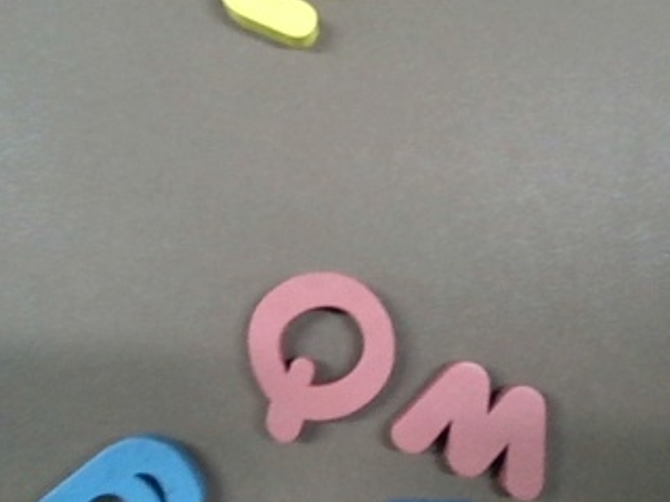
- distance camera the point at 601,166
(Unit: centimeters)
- The depth is 19.0 cm.
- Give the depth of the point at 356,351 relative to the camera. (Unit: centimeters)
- Roughly 18.7 cm from the viewpoint.
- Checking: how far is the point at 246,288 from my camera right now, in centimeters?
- 18.8 cm.
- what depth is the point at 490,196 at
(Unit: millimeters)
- Roughly 189 mm from the viewpoint.
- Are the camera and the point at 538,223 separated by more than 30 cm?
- no
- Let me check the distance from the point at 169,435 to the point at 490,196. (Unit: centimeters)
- Looks like 9.2 cm.
